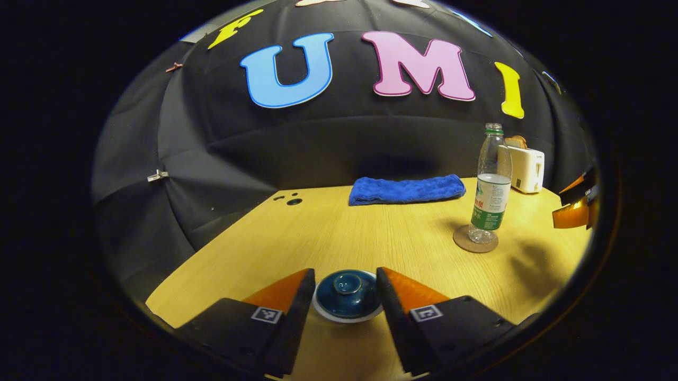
Range to pixel (291, 255)?
A) 28.8 cm B) 49.4 cm
A
i need the depth for the round coaster seen at (464, 241)
A) 23.8 cm B) 16.1 cm
A
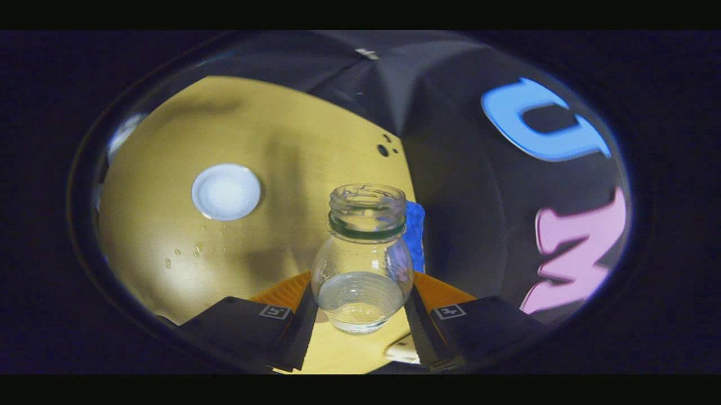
Range to pixel (255, 269)?
A) 33.5 cm B) 21.2 cm
B
i need the depth for pixel (217, 282)
A) 29.1 cm B) 49.0 cm C) 17.3 cm
C
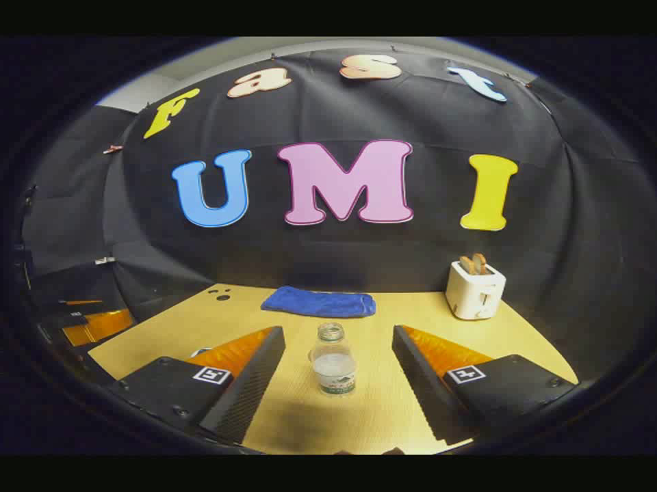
Range to pixel (279, 275)?
A) 48.3 cm B) 76.6 cm C) 30.5 cm D) 121.5 cm
B
i need the depth for pixel (350, 180)
A) 19.7 cm B) 61.0 cm C) 34.7 cm D) 107.3 cm
B
